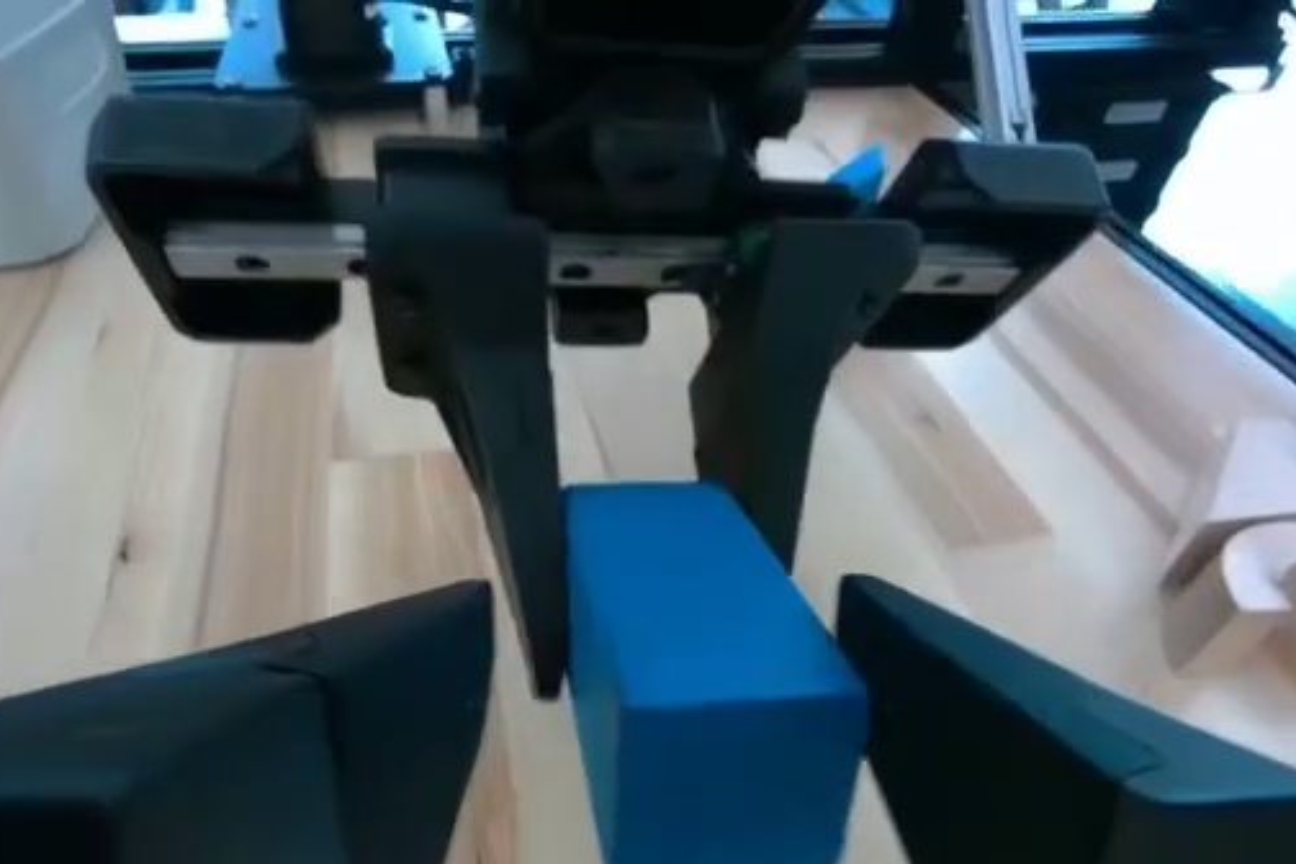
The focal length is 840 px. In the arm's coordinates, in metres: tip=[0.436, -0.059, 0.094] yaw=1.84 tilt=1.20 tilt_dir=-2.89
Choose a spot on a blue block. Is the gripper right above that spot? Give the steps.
Blue block: pixel (718, 690)
Where the gripper would land: (664, 616)
Offset right in the image ≈ 0.004 m
Offset up in the image ≈ -0.016 m
Image right, in the arm's axes = (cos(yaw), sin(yaw)) = (cos(1.84), sin(1.84)) = (-0.266, 0.964)
Image up, in the arm's axes = (-sin(yaw), cos(yaw)) = (-0.964, -0.266)
Move = offset right × image right + offset up × image up = 0.004 × (-0.266, 0.964) + (-0.016) × (-0.964, -0.266) = (0.014, 0.008) m
Target = tip + move = (0.436, -0.059) + (0.014, 0.008) = (0.450, -0.051) m
Length of the move = √(0.014² + 0.008²) = 0.016 m
Lined up (within 0.02 m)? 0.016 < 0.02, so yes
